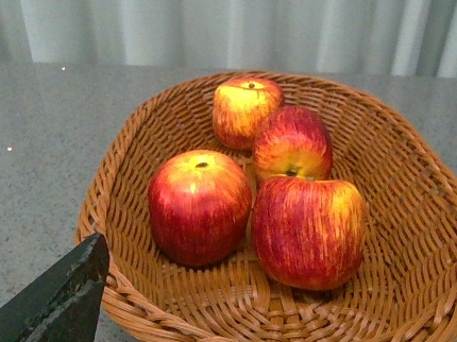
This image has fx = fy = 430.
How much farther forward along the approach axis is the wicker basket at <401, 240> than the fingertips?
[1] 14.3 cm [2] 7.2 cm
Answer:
1
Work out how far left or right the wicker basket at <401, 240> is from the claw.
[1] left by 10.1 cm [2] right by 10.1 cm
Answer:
2
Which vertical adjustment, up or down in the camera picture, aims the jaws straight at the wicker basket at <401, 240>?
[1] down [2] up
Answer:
1
